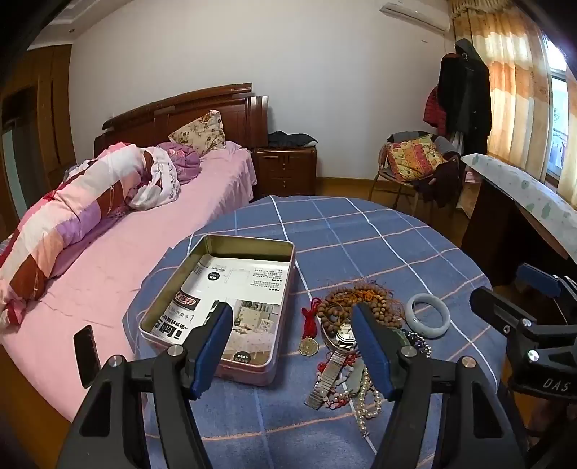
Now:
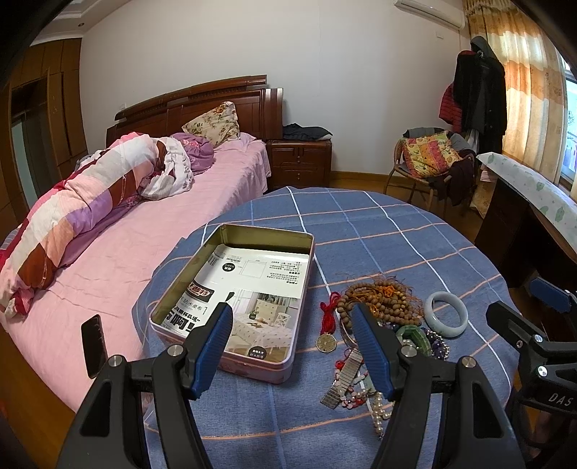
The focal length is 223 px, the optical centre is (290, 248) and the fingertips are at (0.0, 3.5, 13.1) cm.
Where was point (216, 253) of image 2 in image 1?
[201, 262]
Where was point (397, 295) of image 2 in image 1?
[376, 299]
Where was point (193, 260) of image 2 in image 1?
[180, 269]
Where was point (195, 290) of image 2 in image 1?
[182, 299]
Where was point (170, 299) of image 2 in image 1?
[159, 307]
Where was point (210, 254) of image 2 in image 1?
[195, 263]
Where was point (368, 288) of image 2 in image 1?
[348, 293]
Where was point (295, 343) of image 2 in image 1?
[278, 347]
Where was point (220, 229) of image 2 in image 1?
[205, 239]
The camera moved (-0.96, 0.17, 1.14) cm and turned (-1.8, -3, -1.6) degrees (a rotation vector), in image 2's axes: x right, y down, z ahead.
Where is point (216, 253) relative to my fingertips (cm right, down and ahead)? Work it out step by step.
Match in image 1: (201, 262)
Lens distortion: small
Without the rotation = (201, 262) rotated by (1.8, 3, 1.6) degrees = (214, 252)
Shift in x = 214 − 216 = -2 px, too small to triangulate
Estimated depth ≈ 33.5 cm
Right of the camera ≈ -11.6 cm
Down from the camera ≈ 0.6 cm
Offset = (right, down, depth) − fingertips = (-11.6, 0.6, 33.5) − (0.0, 3.5, 13.1) = (-11.6, -2.9, 20.4) cm
Would closing now pinch that exact spot? no
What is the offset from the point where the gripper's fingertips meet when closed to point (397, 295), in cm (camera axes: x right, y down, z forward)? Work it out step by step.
Match in image 1: (376, 299)
Lens distortion: too large to triangulate
Estimated depth ≈ 25.6 cm
Right of the camera ≈ 13.6 cm
Down from the camera ≈ 5.9 cm
Offset = (right, down, depth) − fingertips = (13.6, 5.9, 25.6) − (0.0, 3.5, 13.1) = (13.6, 2.4, 12.5) cm
Would closing now pinch that exact spot? no
